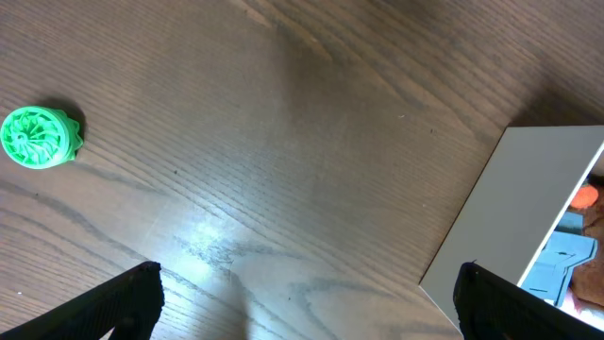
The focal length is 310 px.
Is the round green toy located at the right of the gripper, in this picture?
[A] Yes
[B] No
B
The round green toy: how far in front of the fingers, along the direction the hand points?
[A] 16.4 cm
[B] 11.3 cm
A
